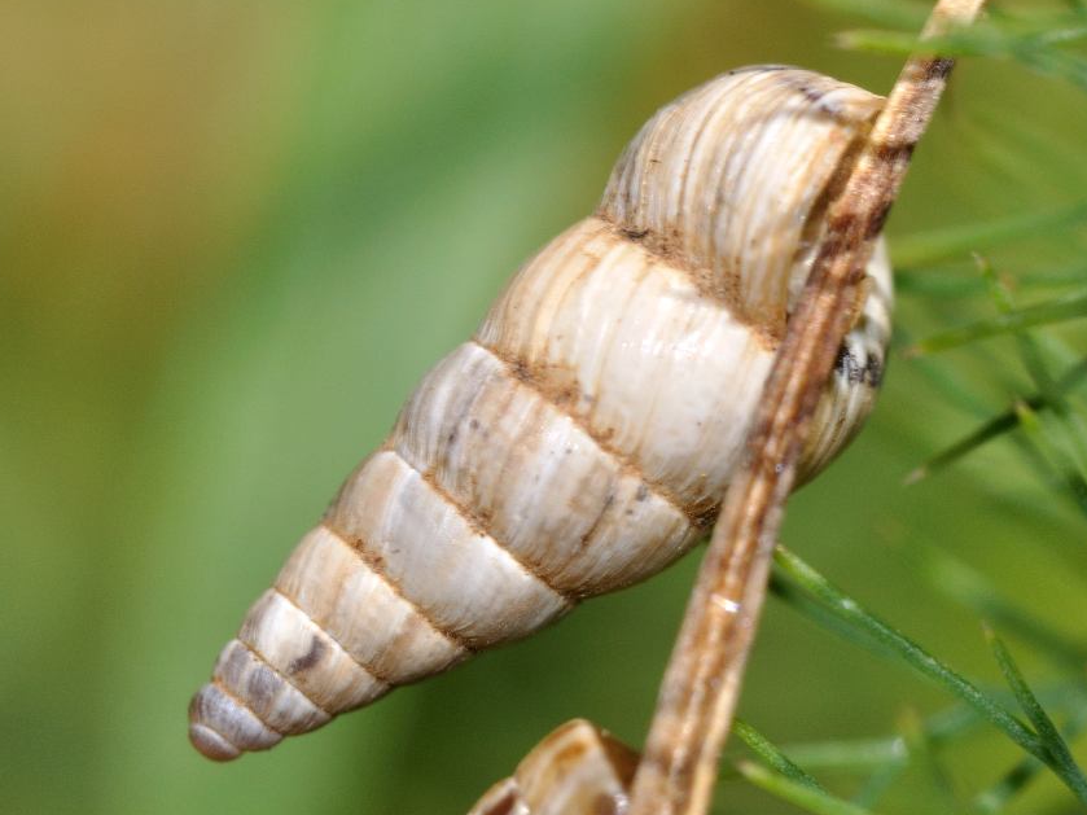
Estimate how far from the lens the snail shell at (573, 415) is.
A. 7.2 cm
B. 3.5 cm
B. 3.5 cm
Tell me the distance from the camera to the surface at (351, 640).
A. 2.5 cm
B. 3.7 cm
B. 3.7 cm
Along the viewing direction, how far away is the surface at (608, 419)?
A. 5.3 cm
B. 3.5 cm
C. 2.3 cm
B. 3.5 cm
